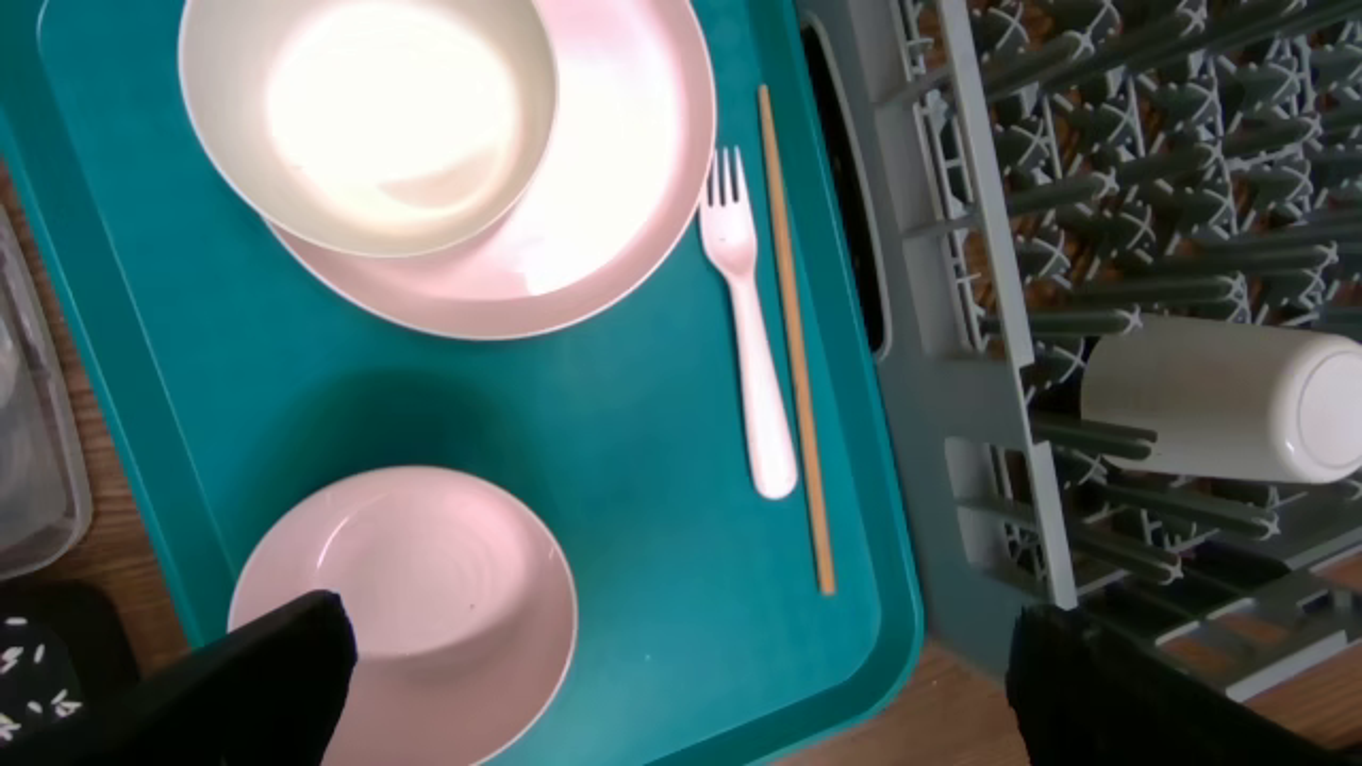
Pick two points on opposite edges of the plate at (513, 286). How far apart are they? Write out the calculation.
True size ≈ 17.0 cm
Edge pixels: (384, 318), (705, 44)
Size in pixels = √((705 - 384)² + (318 - 44)²) = 422 px
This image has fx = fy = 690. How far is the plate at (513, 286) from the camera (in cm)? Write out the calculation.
Depth = focal length × true size / size in pixels = 690 × 17.0 / 422 = 27.8 cm
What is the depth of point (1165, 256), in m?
0.357
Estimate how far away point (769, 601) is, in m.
0.334
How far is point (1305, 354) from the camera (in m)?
0.255
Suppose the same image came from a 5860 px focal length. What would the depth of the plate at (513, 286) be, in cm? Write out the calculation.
Depth = focal length × true size / size in pixels = 5860 × 17.0 / 422 = 236.1 cm
